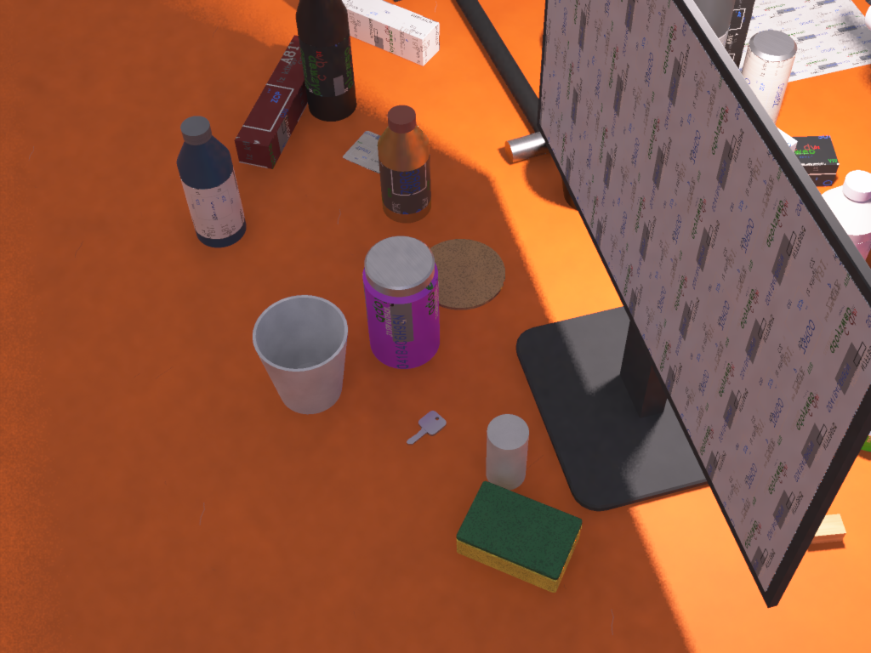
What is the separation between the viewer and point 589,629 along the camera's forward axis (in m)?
1.012

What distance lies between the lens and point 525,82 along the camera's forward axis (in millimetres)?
1407

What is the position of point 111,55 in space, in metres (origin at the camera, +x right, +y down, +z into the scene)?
(-0.422, -0.352, 1.492)

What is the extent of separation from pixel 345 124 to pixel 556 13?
0.411 metres

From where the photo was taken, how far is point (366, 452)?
3.691 ft

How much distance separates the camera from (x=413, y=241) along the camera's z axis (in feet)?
3.646

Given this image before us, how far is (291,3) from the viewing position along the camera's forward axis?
1549 millimetres

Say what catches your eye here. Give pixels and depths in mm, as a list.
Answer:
- bottle (210, 185): 1211 mm
- cup (300, 346): 1168 mm

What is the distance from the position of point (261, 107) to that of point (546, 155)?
0.345 metres

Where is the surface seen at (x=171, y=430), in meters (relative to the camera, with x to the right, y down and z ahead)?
(-0.264, 0.104, 1.145)

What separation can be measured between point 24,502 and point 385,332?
1.257ft

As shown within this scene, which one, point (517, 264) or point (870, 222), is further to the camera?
point (517, 264)

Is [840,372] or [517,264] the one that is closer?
[840,372]

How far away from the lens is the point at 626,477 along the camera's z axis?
42.96 inches

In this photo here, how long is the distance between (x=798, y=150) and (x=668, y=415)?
0.386 m

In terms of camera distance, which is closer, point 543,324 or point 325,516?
point 325,516

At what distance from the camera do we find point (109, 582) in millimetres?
1048

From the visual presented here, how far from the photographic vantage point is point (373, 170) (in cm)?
135.6
